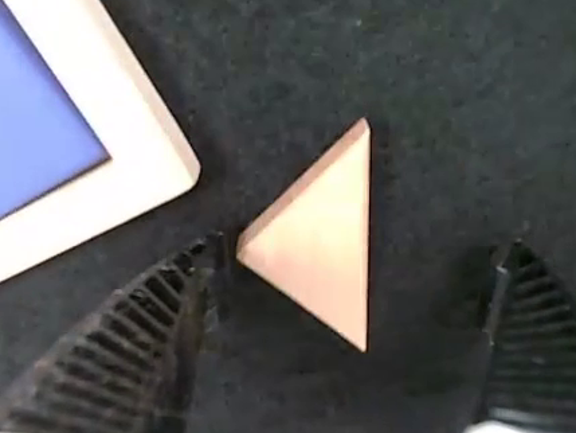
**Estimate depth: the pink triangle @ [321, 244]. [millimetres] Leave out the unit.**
126

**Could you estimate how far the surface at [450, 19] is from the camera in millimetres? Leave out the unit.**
111

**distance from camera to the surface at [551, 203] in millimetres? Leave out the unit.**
131

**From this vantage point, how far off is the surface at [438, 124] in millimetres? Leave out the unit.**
121

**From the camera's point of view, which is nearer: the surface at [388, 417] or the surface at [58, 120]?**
surface at [58, 120]

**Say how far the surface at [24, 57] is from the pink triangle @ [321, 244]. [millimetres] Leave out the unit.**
67

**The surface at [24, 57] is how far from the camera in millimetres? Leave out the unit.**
106

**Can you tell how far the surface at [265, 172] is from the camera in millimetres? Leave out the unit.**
123

